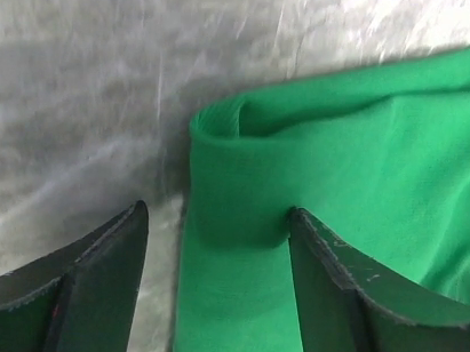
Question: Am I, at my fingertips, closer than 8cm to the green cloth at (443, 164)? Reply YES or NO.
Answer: NO

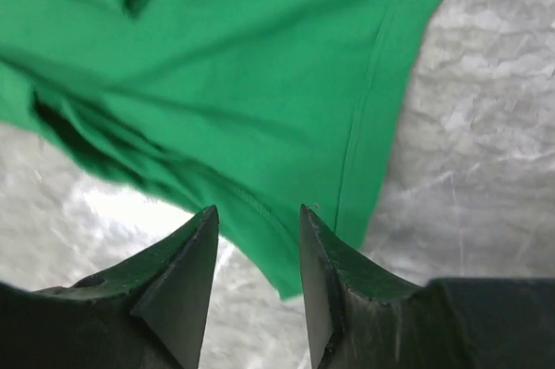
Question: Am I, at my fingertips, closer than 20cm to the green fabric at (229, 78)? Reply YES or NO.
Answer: YES

